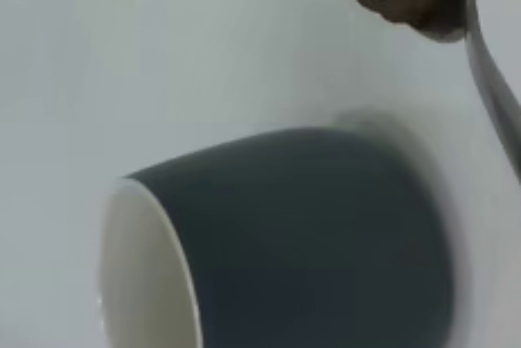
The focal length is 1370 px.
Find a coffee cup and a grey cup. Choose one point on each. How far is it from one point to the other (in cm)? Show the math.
Coffee cup: at (321, 279), depth ≈ 39.4 cm
Grey cup: at (276, 281), depth ≈ 38.8 cm
Gap in the image plane ≈ 1.3 cm
Depth gap = 39.4 - 38.8 = 0.6 cm
Distance = sqrt(gap in the image plane^2 + depth gap^2) = sqrt(1.3^2 + 0.6^2) = 1.4 cm
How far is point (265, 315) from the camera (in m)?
0.386
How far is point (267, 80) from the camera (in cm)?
51.0
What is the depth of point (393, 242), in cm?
40.6
